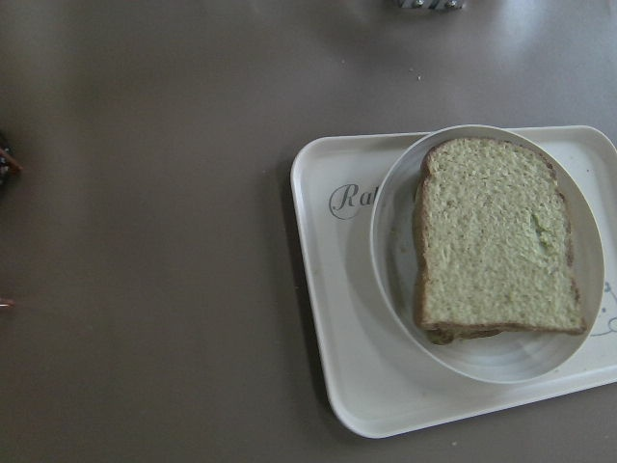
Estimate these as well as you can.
sensor-to-spot at pixel <502, 220> distance:
32 cm.
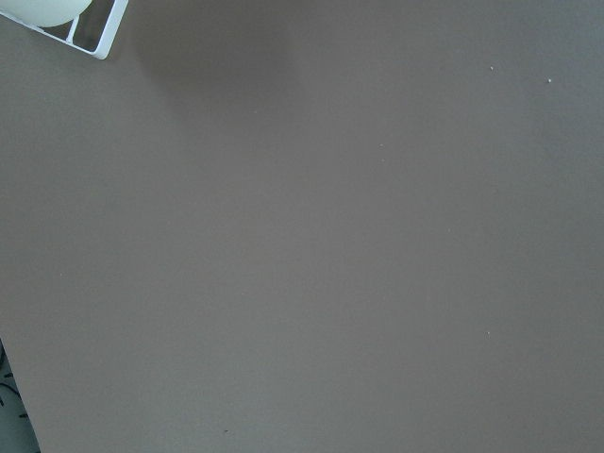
sensor-to-spot at pixel <411, 128> distance:
33 cm.
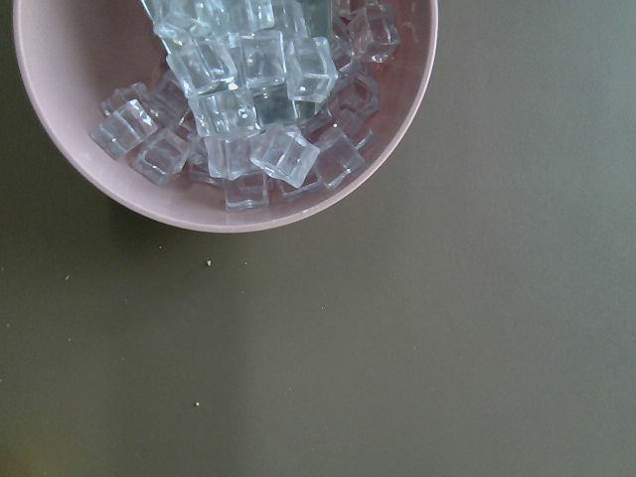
sensor-to-spot at pixel <276, 326> distance:
32 cm.
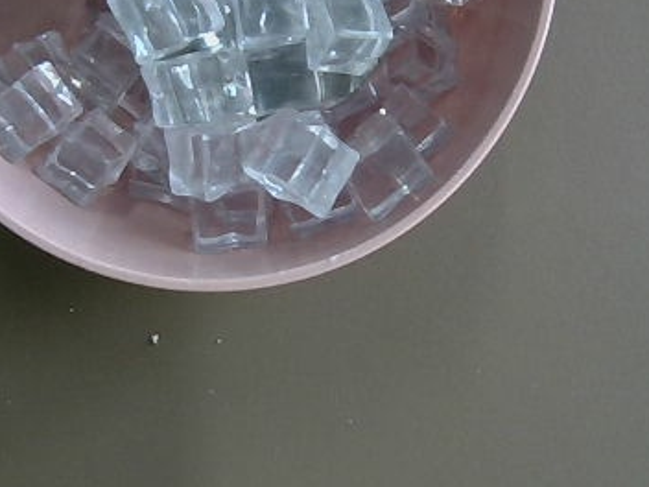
sensor-to-spot at pixel <483, 423> distance:
34 cm.
